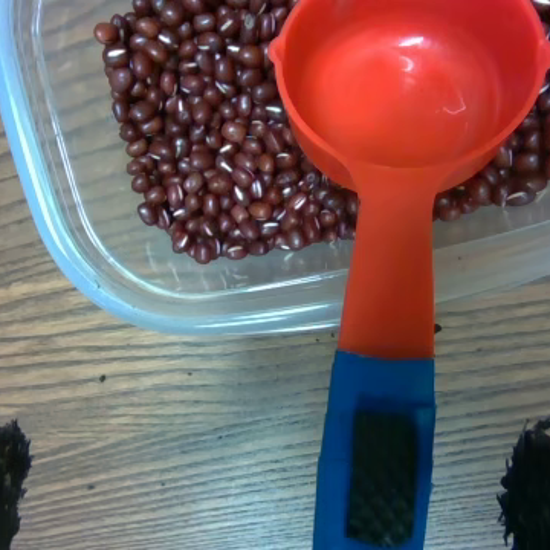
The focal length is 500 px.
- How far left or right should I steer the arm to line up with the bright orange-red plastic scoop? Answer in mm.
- Approximately 38 millimeters right.
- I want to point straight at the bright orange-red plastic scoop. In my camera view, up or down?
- Up, in the camera frame.
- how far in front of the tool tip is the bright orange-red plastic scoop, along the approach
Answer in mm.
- 79 millimeters ahead.
